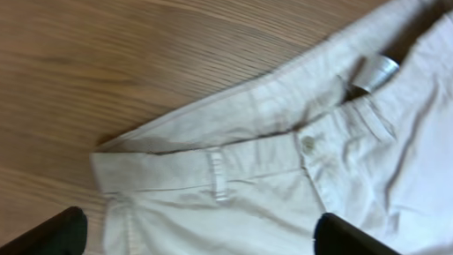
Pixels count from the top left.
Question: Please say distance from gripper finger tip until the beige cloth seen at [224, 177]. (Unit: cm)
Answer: approx. 21.8 centimetres

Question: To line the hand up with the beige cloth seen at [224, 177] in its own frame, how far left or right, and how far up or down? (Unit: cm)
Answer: right: 2.3 centimetres, down: 11.9 centimetres

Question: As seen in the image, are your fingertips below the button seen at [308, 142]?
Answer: yes

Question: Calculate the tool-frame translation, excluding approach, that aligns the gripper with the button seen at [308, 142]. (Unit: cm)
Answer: right: 11.7 centimetres, down: 8.7 centimetres

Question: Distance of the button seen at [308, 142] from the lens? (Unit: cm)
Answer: approx. 31.6 centimetres

